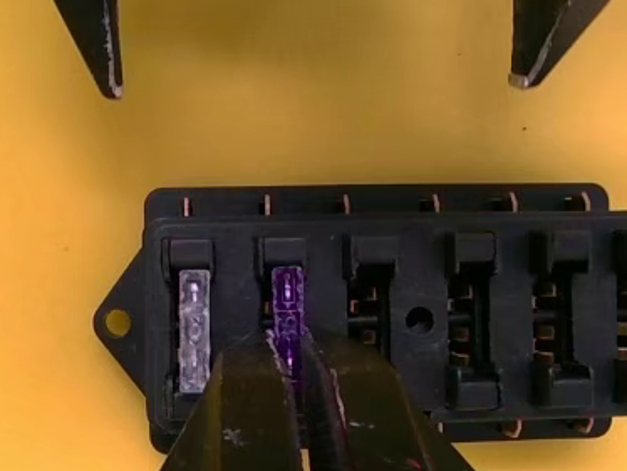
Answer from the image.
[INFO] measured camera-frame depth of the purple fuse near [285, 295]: 10.8 centimeters.
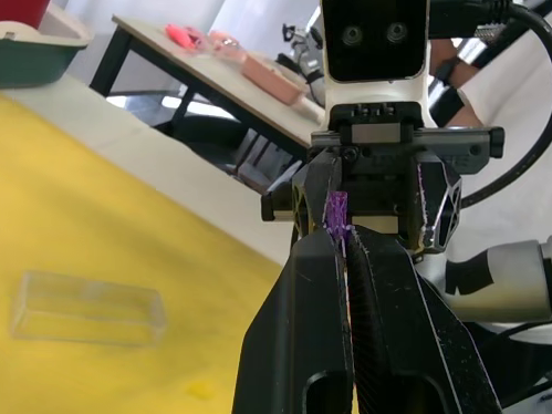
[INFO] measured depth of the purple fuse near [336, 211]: 10.2 centimeters.
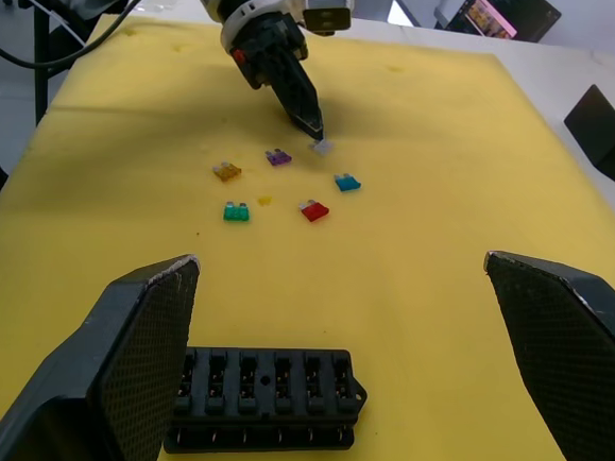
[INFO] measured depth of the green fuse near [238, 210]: 30.8 centimeters.
